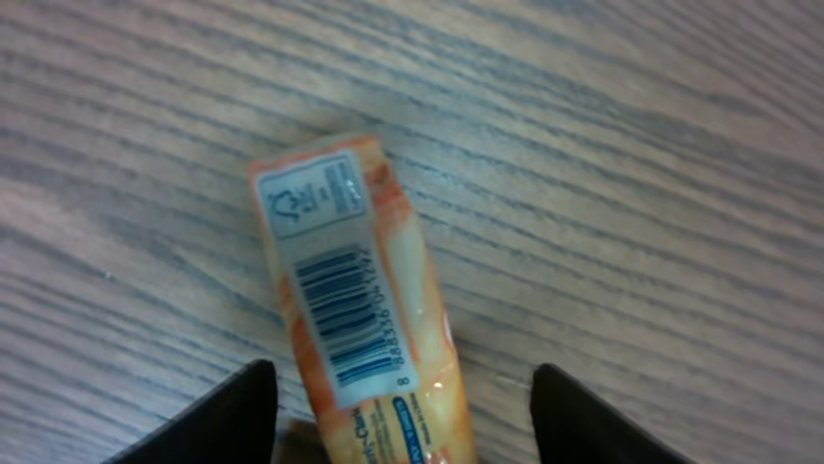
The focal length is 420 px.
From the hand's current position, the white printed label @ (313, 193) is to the left.
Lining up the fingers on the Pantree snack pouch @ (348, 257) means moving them 10 millimetres left and 38 millimetres up.
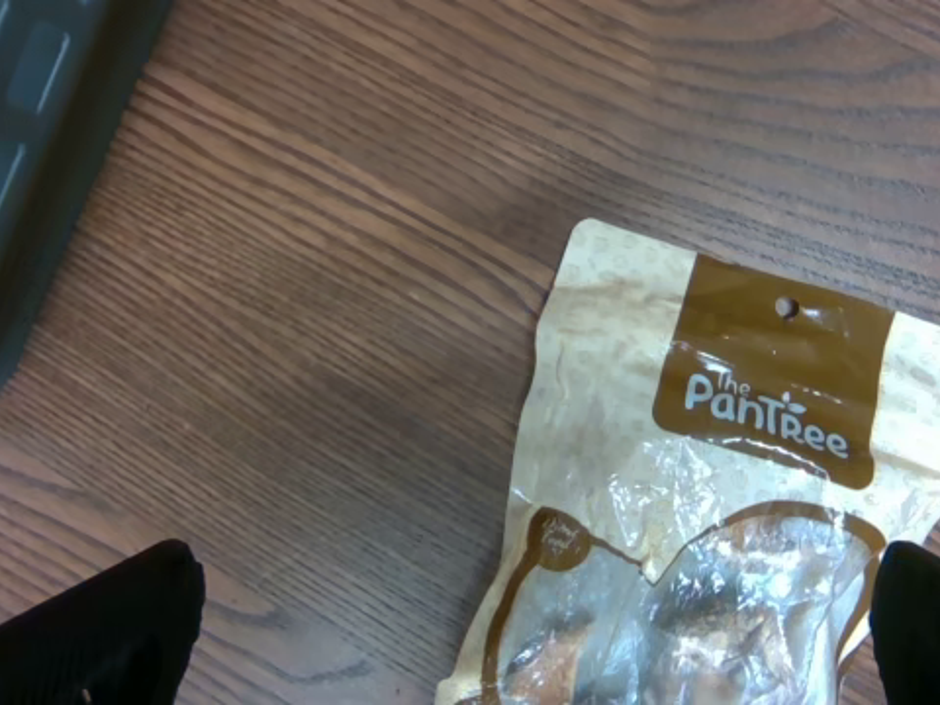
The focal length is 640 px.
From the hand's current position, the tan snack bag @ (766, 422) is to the right.
